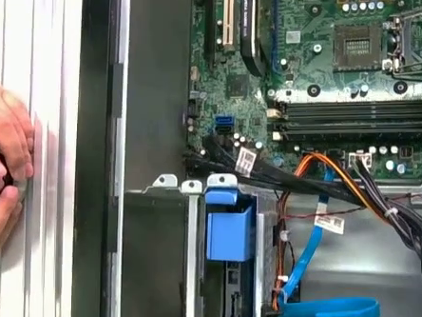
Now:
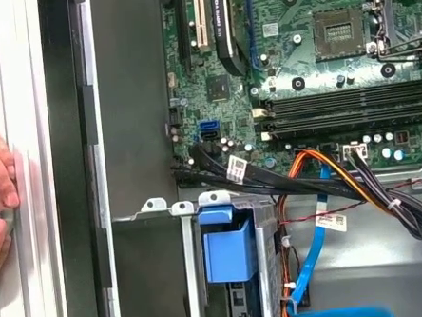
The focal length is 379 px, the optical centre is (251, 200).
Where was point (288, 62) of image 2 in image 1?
[306, 69]
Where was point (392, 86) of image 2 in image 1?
[402, 102]
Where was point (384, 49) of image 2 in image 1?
[399, 67]
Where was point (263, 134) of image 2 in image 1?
[275, 134]
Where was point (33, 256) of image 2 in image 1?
[40, 227]
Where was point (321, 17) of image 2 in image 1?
[342, 31]
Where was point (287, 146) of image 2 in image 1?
[296, 148]
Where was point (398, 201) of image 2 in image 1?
[395, 210]
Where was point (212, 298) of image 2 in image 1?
[209, 275]
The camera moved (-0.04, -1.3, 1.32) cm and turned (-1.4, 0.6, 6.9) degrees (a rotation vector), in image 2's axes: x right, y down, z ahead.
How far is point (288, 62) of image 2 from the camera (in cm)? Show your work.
In image 1: (306, 69)
Lens distortion: small
Corrected for the turn = (306, 69) rotated by (1.4, -0.6, -6.9) degrees = (286, 53)
Disparity in y = 53 - 62 = -9 px, too small to triangulate
Depth ≈ 33.1 cm
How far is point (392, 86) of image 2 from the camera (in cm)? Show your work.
In image 1: (402, 102)
Lens distortion: small
Corrected for the turn = (402, 102) rotated by (1.4, -0.6, -6.9) degrees = (385, 75)
Disparity in y = 75 - 86 = -11 px
Pixels from centre = 75 - 200 = -125 px
Depth = (focal length · move down - pixels from centre · move ahead) / disparity = (379 · (-1.3) - (-125) · 1.32) / (-11) = (-492.7 - (-165)) / (-11) = -327.7 / (-11) = 29.8 cm
